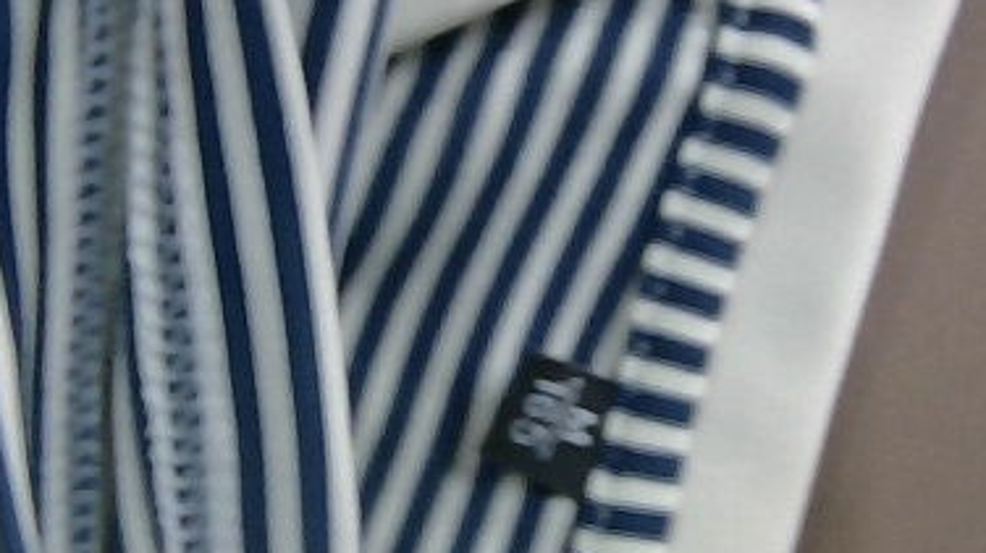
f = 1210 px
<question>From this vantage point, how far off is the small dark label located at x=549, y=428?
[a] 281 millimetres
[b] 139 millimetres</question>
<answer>[b] 139 millimetres</answer>
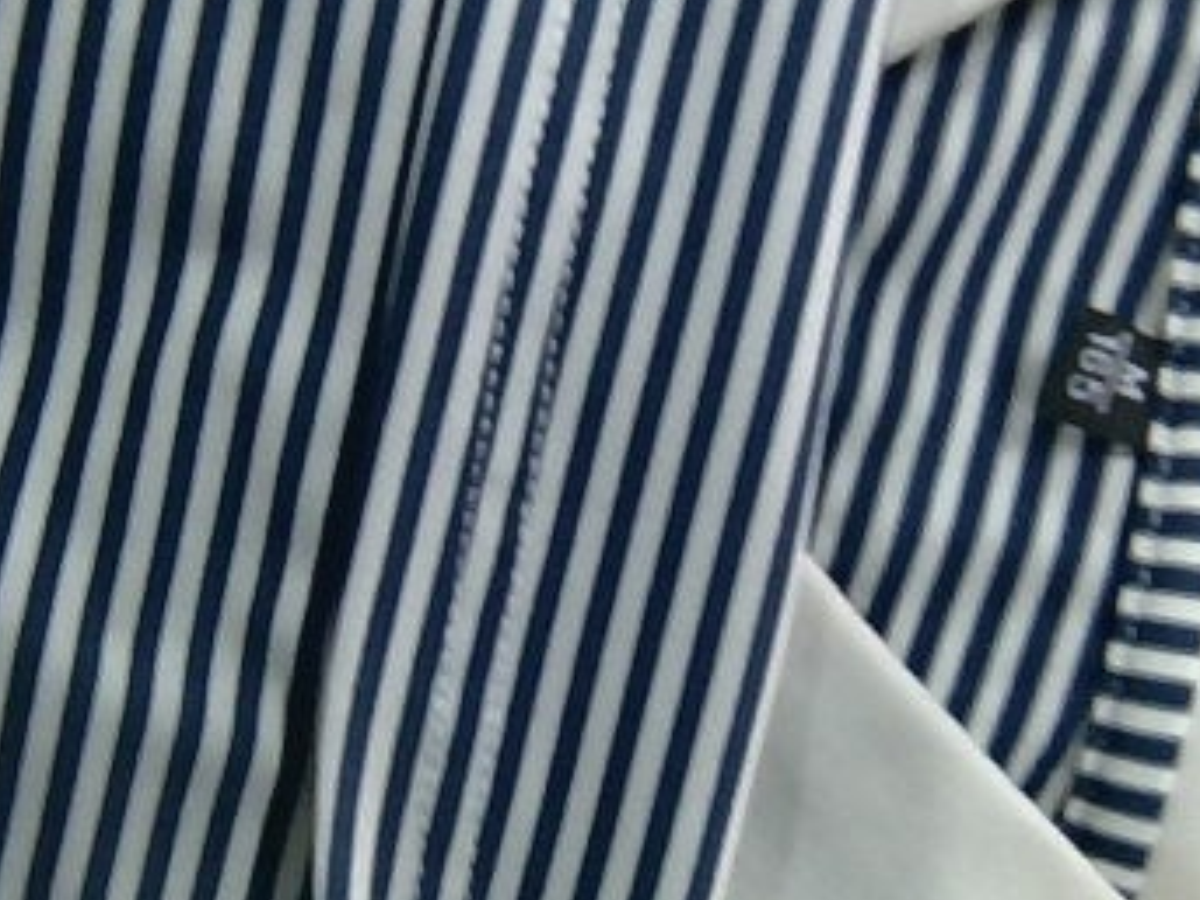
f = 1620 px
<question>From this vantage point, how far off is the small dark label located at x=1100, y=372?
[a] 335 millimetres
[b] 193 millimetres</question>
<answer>[b] 193 millimetres</answer>
